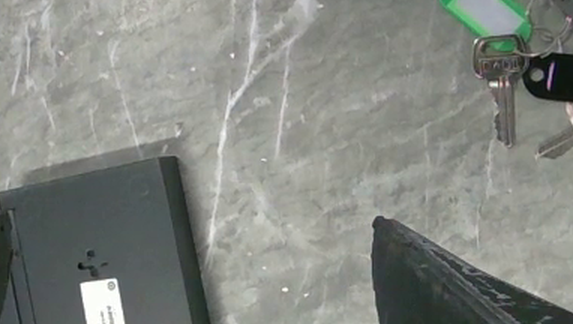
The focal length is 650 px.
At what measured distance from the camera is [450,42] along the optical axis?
325 millimetres

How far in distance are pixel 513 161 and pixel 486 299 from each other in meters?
0.24

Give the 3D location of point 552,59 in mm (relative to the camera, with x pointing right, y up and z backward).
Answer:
(123, 48, -315)

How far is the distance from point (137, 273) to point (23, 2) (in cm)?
17.3

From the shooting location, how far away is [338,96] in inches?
13.17

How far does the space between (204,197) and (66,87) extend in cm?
10.3

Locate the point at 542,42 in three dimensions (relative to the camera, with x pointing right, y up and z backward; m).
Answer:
(0.120, 0.056, -0.318)

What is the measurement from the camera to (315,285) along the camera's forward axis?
0.34 meters

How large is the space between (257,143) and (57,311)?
0.459ft

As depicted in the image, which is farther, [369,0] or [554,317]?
[369,0]

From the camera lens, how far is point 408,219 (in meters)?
0.33

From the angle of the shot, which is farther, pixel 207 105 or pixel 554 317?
pixel 207 105

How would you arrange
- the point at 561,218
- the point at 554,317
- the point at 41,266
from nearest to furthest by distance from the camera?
the point at 554,317
the point at 561,218
the point at 41,266

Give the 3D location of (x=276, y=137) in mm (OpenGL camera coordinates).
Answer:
(-6, 13, -340)

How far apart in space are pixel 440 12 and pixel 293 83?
80mm

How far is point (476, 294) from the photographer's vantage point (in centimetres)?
10.0

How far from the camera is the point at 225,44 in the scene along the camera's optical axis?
0.34m

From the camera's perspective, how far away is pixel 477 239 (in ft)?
1.07

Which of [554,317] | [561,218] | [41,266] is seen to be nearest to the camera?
[554,317]

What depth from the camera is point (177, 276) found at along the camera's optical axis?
32.6 cm

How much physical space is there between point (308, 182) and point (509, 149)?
9.8cm

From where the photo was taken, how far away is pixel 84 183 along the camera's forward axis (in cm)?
33.3
